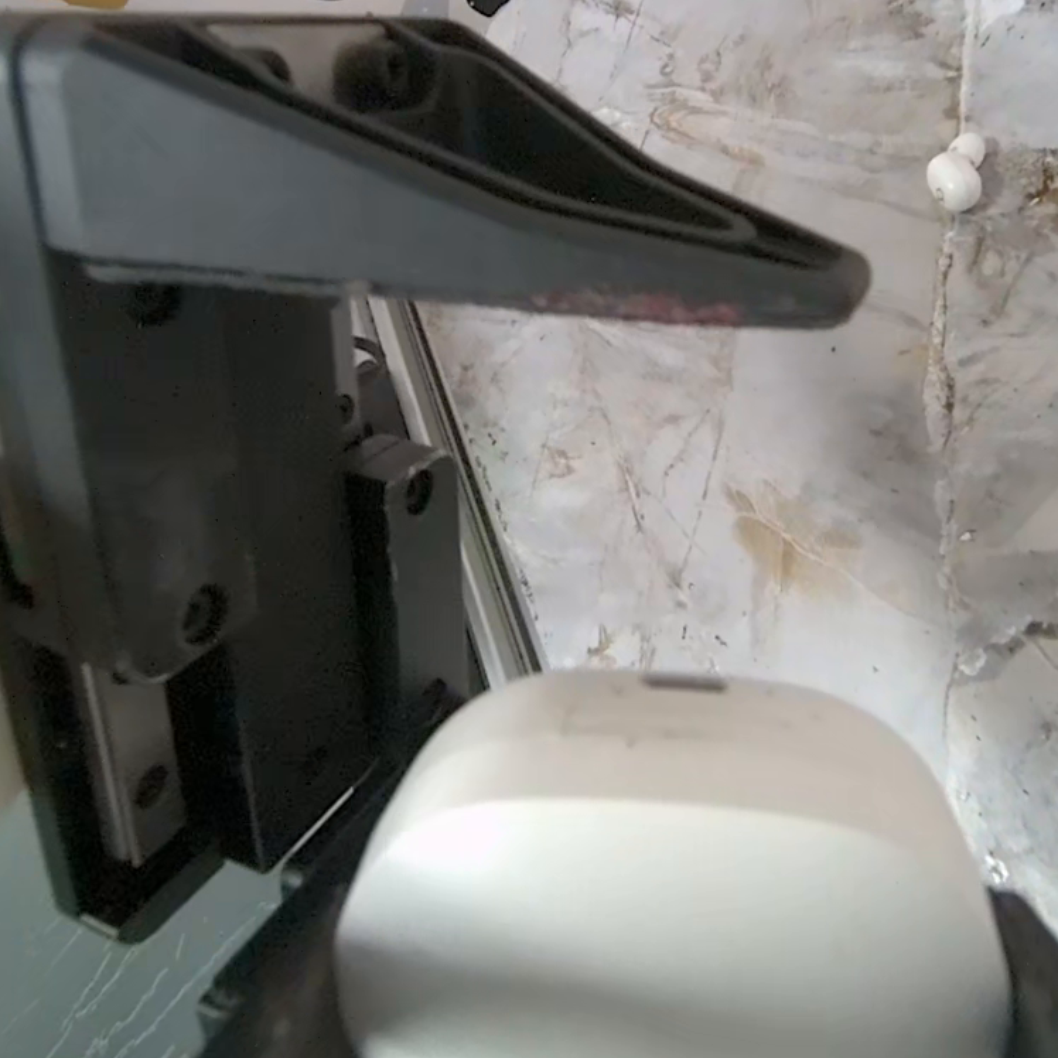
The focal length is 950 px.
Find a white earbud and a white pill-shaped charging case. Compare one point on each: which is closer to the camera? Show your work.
White earbud: pixel (956, 170), depth ≈ 32.7 cm
White pill-shaped charging case: pixel (657, 888), depth ≈ 7.8 cm
Comparison: 7.8 < 32.7
Closer: white pill-shaped charging case
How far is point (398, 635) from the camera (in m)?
0.15
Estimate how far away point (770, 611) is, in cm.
32.4
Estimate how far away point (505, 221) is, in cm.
8.6
